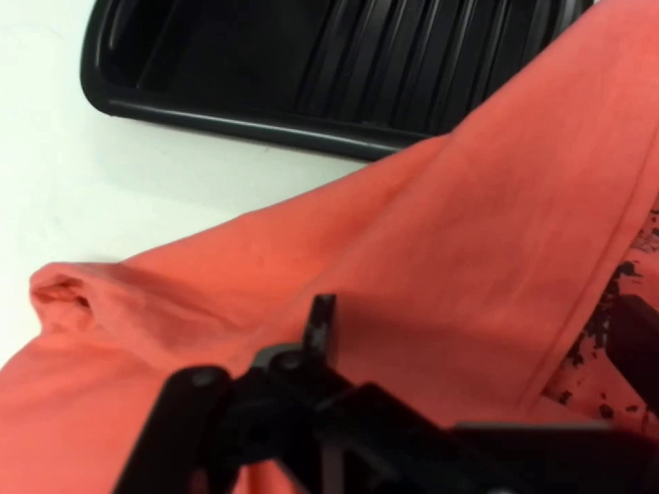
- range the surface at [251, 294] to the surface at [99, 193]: 12.0cm
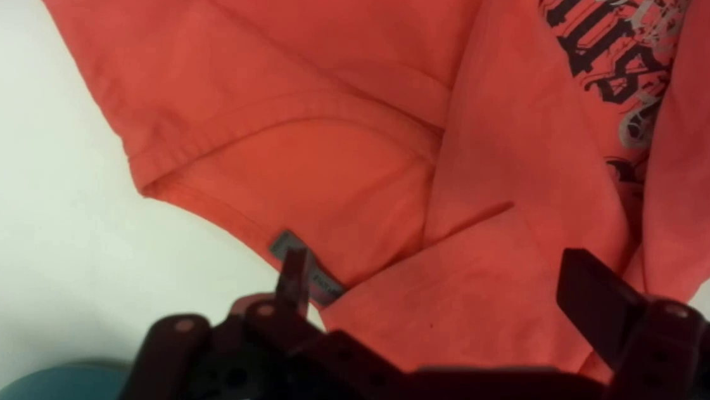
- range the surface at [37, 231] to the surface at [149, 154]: 6.8cm
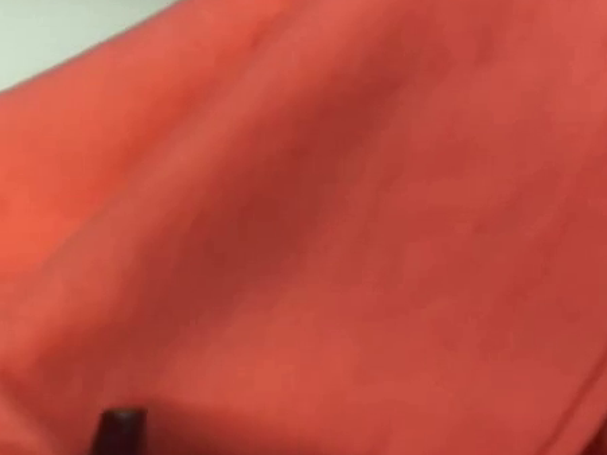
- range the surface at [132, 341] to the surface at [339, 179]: 4.5cm
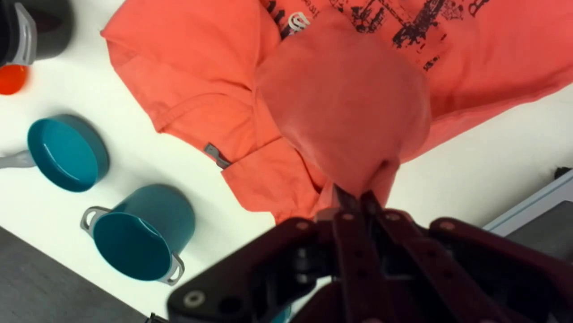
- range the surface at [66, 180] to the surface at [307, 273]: 49.8cm
